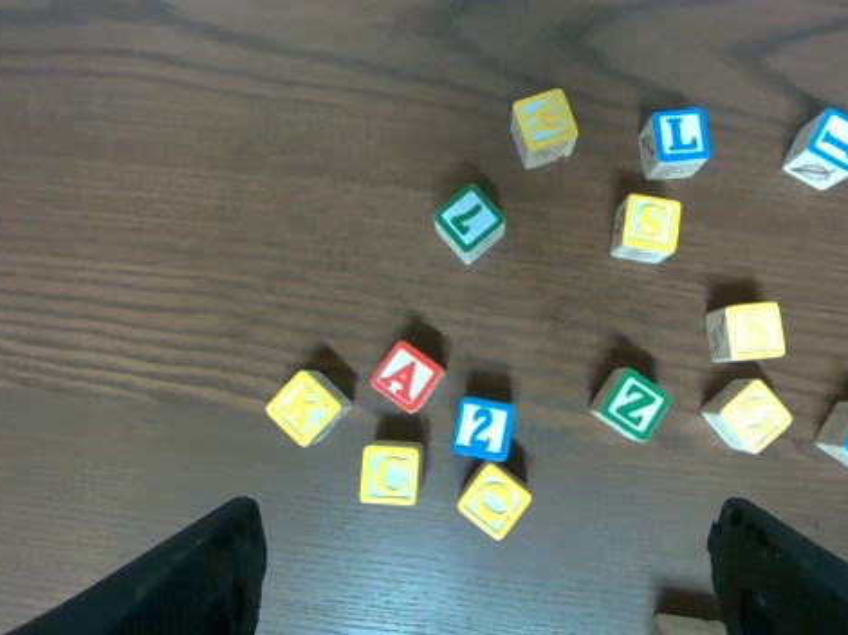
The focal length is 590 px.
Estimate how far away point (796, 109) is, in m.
0.364
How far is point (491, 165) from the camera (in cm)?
35.9
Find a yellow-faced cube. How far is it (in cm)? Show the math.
Pixel: (497, 496)
Edges: (475, 524), (513, 476)
Size in the image = √((513 − 475)² + (524 − 476)²) = 61 px
Actual size ≈ 3.2 cm
Distance from the camera = focal length × actual size ÷ size in the image = 590 × 3.2 ÷ 61 = 31.0 cm
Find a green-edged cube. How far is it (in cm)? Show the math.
Pixel: (632, 403)
Edges: (603, 387), (659, 421)
Size in the image = √((659 − 603)² + (421 − 387)²) = 66 px
Actual size ≈ 3.4 cm
Distance from the camera = focal length × actual size ÷ size in the image = 590 × 3.4 ÷ 66 = 30.4 cm
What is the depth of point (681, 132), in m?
0.331
